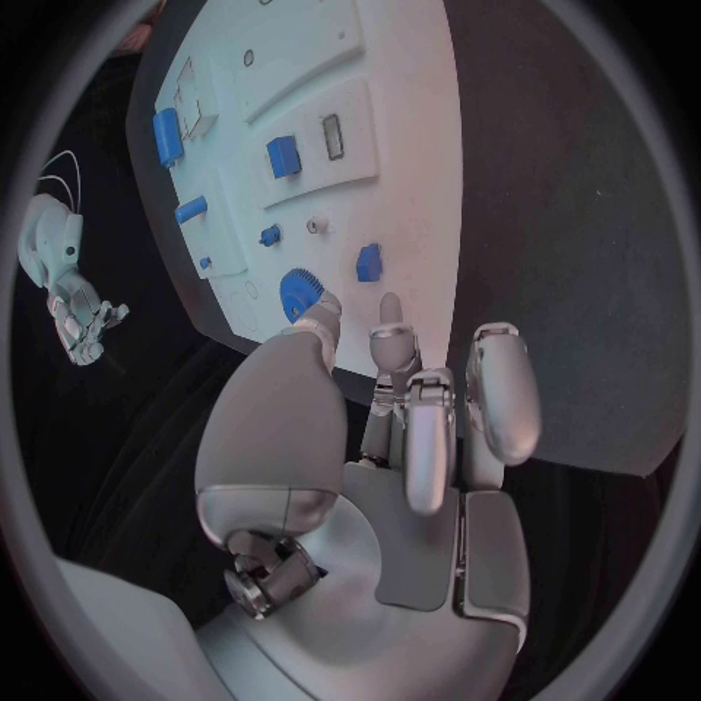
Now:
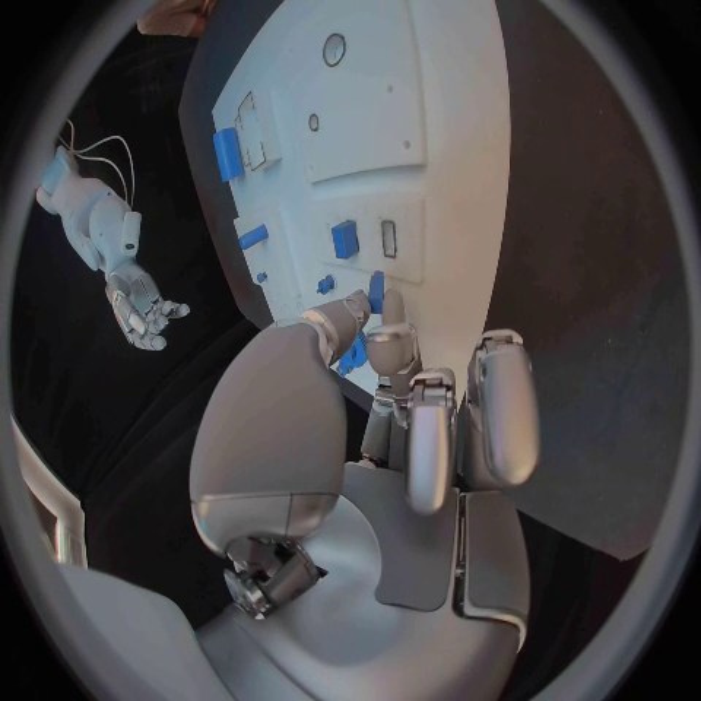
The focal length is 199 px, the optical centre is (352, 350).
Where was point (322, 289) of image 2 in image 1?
[265, 241]
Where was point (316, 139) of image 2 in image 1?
[250, 73]
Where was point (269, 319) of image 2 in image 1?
[222, 321]
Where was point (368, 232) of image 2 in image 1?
[309, 141]
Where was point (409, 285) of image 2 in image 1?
[363, 188]
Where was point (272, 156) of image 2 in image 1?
[208, 112]
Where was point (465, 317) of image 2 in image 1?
[436, 203]
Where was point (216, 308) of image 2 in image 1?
[175, 336]
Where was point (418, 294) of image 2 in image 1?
[375, 195]
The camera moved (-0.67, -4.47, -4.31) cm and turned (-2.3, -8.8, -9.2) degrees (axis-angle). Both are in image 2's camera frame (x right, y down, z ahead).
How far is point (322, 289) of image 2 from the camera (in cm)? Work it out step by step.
Match in image 1: (265, 241)
Lens distortion: too large to triangulate
Depth: about 20.8 cm
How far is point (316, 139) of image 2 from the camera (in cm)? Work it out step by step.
Match in image 1: (250, 73)
Lens distortion: too large to triangulate
Depth: about 12.3 cm
